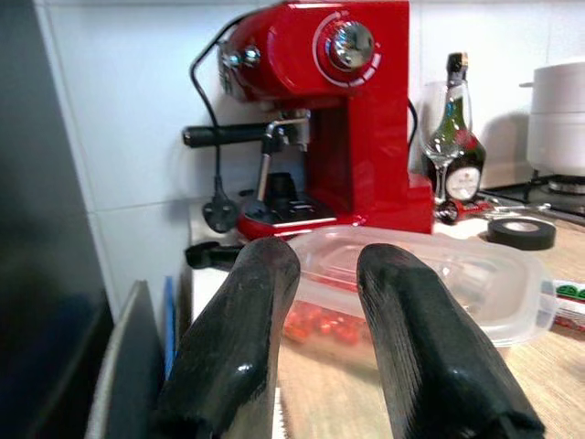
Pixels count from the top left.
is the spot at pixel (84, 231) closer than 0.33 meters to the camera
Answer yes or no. no
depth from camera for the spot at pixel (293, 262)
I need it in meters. The camera is 0.097 meters from the spot at pixel (293, 262).
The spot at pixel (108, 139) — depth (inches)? 21.9 inches, roughly.
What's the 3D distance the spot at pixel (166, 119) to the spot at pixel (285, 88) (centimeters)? About 25.4 centimeters apart.
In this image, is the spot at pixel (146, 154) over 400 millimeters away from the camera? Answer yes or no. yes
